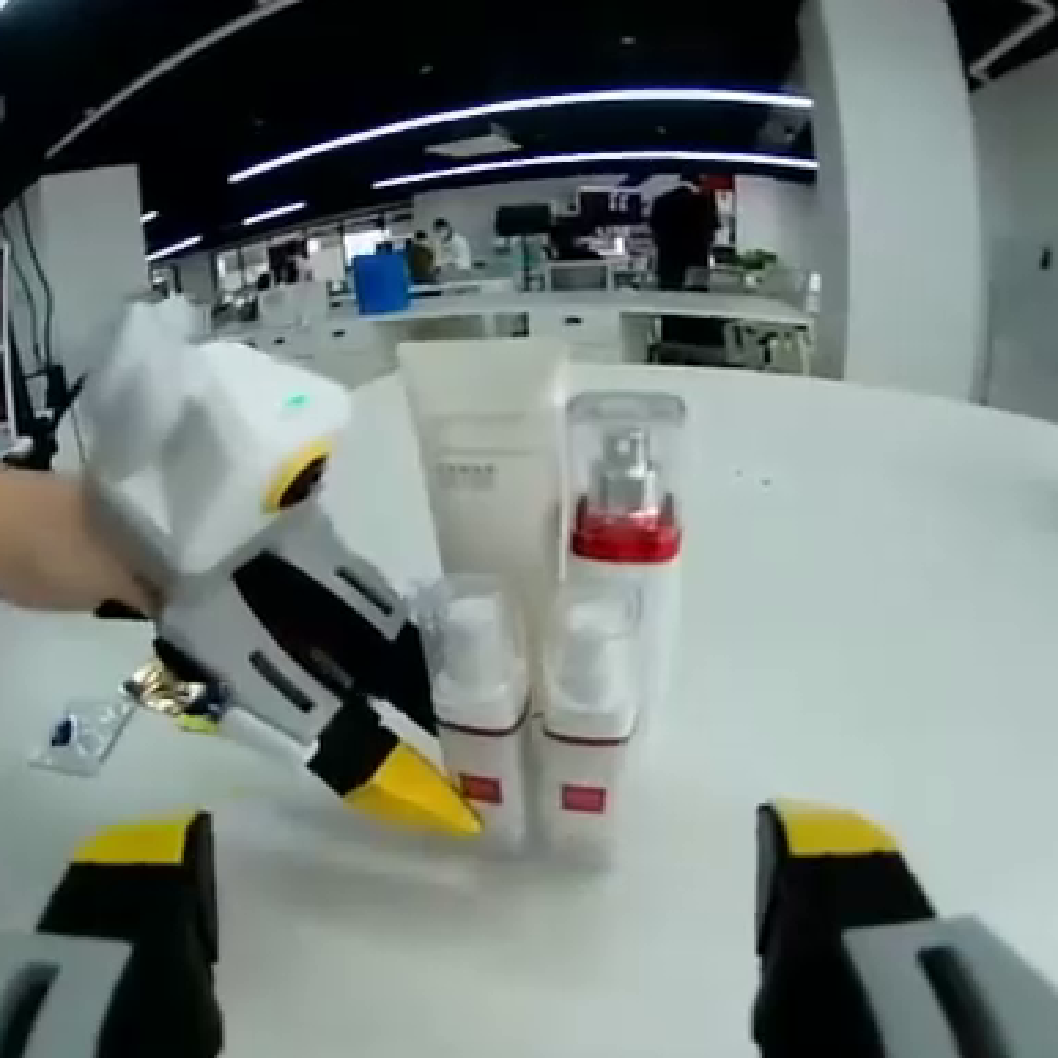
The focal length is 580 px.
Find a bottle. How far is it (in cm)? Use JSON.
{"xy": [470, 623], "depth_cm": 15.9}
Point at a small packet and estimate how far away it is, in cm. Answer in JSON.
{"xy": [86, 733], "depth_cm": 28.7}
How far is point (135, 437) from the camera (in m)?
0.128
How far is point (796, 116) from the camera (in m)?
3.309
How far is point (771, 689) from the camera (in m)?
0.278
